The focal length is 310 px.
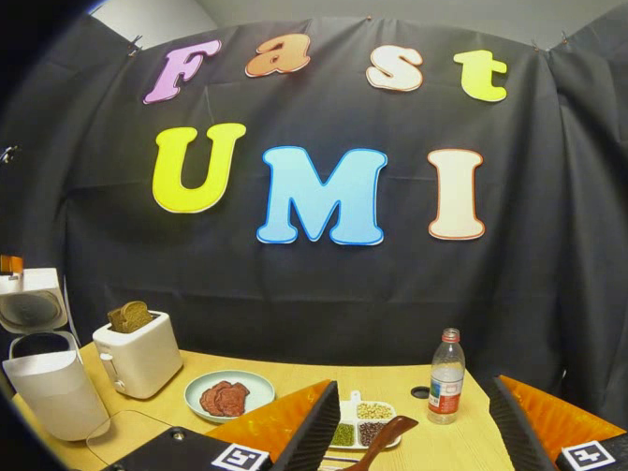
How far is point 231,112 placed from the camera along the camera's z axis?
858mm

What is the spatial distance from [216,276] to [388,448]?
66.5 centimetres

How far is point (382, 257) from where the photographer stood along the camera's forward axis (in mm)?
781

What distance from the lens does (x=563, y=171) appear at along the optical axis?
2.032 ft

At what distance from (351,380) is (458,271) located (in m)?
0.438

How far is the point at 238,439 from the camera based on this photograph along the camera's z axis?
0.085 m

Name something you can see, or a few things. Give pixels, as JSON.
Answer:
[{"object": "brown wooden spoon", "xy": [359, 466]}, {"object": "white toaster", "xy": [136, 356]}, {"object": "open rice cooker", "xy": [53, 388]}, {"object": "water bottle", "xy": [446, 378]}]

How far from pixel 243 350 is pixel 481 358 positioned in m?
0.711

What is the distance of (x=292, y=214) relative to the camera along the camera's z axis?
82.6 cm

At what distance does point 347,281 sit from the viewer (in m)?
0.792

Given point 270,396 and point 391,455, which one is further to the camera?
point 270,396

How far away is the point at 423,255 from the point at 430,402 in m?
0.449

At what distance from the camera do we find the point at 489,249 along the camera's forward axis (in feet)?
2.395

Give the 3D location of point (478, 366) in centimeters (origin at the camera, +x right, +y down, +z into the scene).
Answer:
(45.8, 44.4, 70.8)

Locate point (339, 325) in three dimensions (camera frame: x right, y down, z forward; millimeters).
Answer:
(60, 276, 790)

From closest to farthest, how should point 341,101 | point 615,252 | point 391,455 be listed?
point 391,455, point 615,252, point 341,101

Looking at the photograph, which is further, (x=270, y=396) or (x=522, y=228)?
(x=522, y=228)

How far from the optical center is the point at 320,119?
0.829 meters
